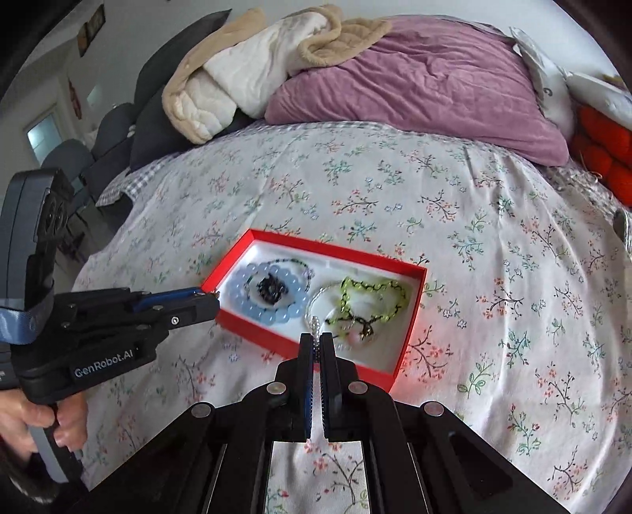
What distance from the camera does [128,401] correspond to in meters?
0.183

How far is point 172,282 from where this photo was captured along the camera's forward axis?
28.2cm

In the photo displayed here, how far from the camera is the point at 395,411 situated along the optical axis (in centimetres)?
6.3

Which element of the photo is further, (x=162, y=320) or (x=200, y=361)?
(x=200, y=361)

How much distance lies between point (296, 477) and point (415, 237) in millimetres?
264

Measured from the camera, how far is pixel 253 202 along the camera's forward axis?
14.09 inches

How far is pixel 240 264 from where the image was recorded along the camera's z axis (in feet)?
0.768

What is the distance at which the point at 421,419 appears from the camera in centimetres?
6.1

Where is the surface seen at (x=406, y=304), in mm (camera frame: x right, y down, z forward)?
(68, 20, 177)

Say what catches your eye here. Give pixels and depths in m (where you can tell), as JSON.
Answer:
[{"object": "beige quilted blanket", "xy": [221, 75]}, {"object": "pearl beads", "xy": [315, 324]}, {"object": "red box", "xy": [411, 308]}, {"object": "blue bead bracelet", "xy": [245, 277]}, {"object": "purple pillow", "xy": [415, 79], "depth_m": 0.387}]

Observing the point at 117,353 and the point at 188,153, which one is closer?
the point at 117,353

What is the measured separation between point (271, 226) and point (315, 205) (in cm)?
6.7

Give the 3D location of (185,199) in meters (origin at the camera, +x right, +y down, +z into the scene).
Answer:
(-0.268, -0.161, 0.427)

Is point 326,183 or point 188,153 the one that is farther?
point 188,153

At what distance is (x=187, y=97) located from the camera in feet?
1.660

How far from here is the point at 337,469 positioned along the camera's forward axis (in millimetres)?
139

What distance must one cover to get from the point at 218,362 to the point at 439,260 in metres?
0.248

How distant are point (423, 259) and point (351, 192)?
0.469 feet
